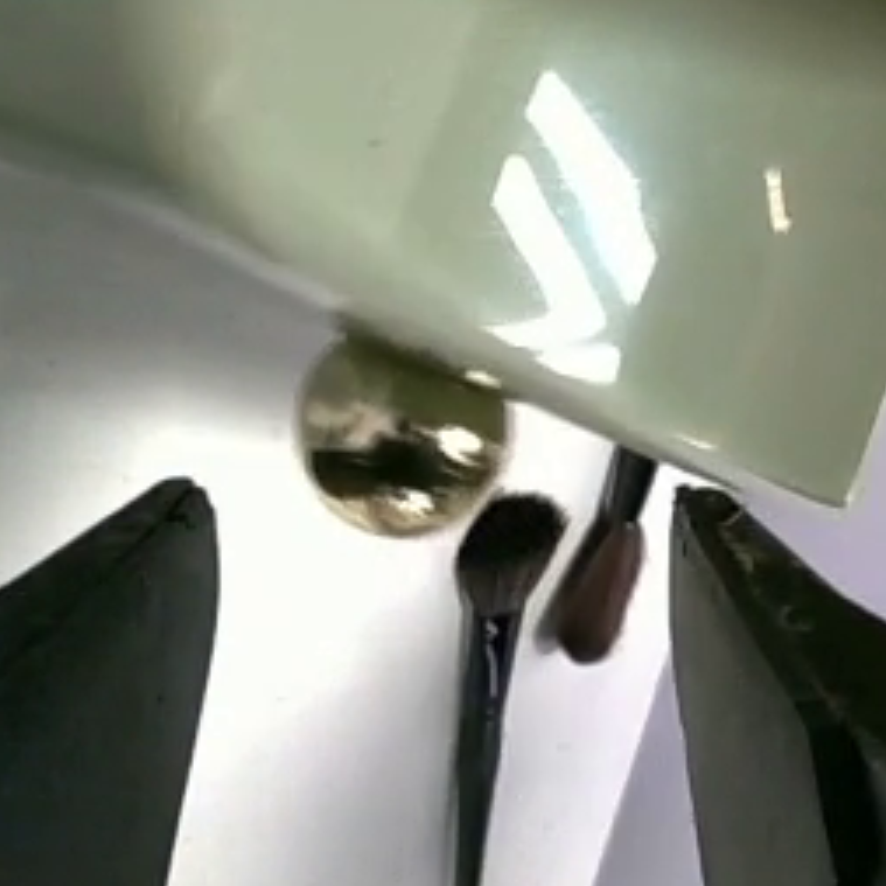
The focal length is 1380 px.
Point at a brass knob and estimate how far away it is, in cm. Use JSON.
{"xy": [400, 435], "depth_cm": 14.0}
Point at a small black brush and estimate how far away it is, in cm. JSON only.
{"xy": [509, 541], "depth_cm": 35.7}
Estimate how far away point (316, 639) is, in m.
0.285
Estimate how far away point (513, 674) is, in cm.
39.9
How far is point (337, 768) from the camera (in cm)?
31.7
